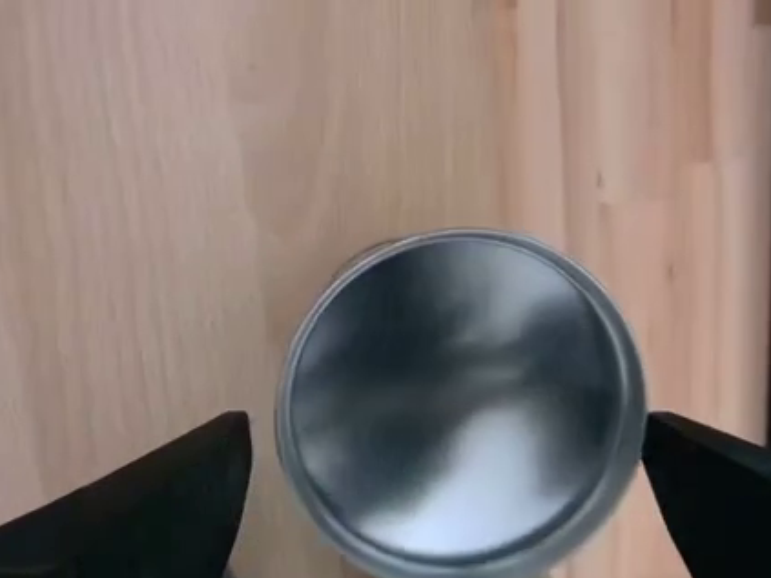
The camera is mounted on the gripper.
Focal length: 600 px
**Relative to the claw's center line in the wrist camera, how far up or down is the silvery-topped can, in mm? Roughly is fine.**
2 mm up

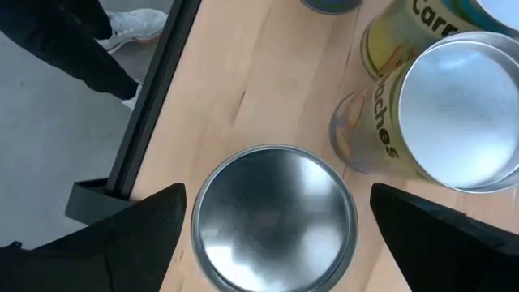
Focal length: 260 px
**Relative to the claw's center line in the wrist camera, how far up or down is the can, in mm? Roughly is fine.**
11 mm down

